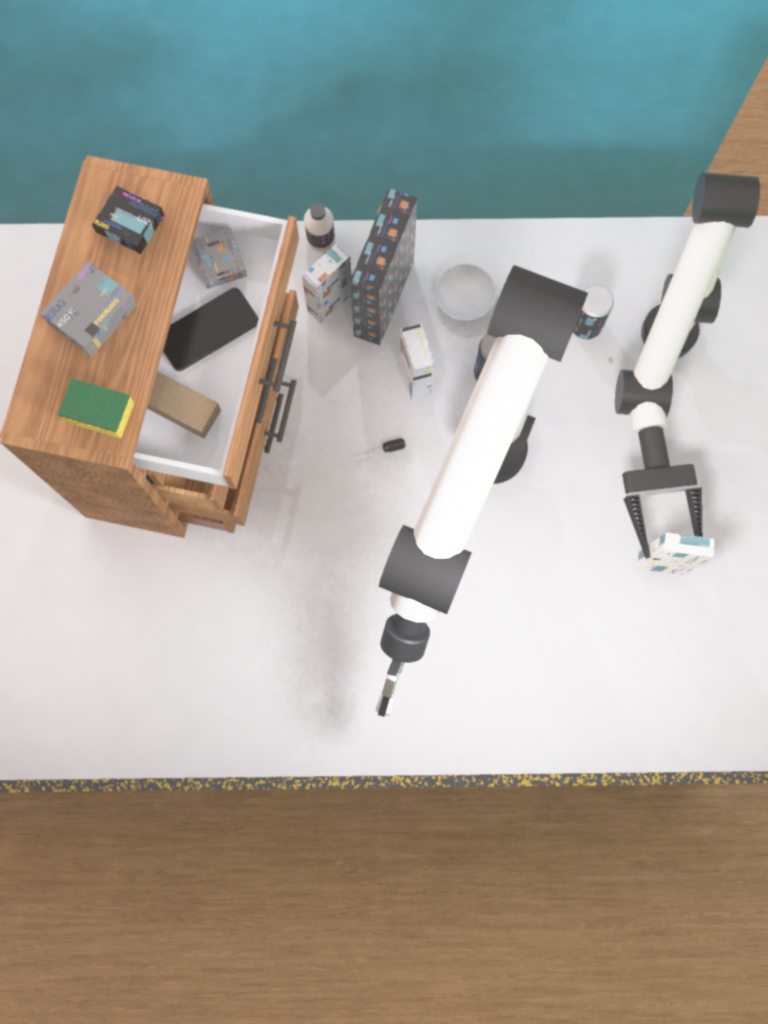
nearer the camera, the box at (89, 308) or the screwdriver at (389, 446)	the box
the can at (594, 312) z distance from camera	2.15m
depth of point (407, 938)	2.89m
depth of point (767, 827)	2.96m
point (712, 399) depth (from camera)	2.23m
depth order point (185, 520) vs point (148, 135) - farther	point (148, 135)
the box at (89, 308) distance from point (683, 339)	1.03m
